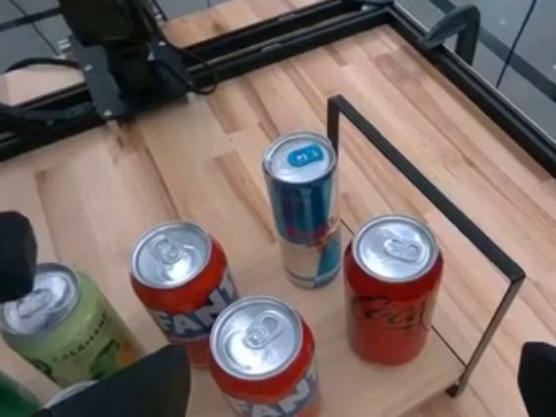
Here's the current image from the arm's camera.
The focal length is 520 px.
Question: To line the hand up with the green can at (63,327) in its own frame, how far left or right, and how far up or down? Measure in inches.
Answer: 6.6 inches to the left / 3.6 inches down

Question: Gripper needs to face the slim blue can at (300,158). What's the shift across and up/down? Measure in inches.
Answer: 0.8 inches to the left / 0.0 inches up

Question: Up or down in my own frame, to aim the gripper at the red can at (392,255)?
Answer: down

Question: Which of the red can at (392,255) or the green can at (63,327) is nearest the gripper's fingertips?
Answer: the red can

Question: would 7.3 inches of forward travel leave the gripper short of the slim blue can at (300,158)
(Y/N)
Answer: Y

